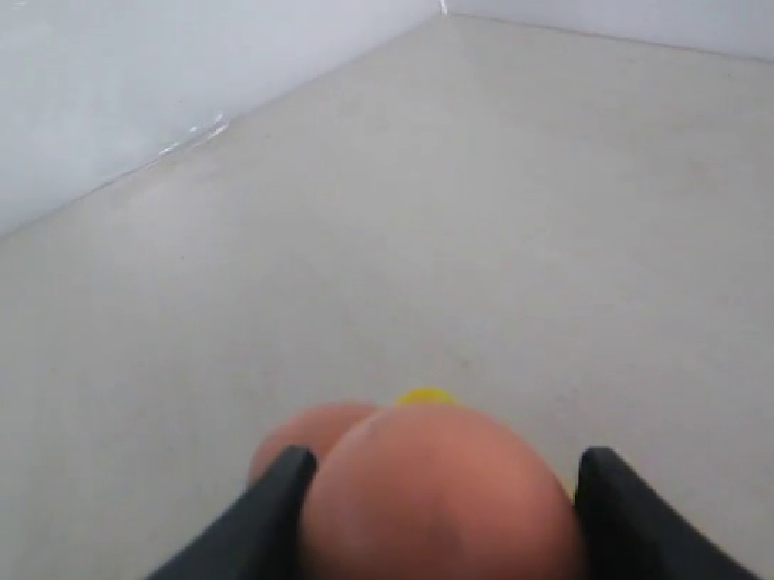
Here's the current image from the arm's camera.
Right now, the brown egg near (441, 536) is three centimetres from the gripper tips.
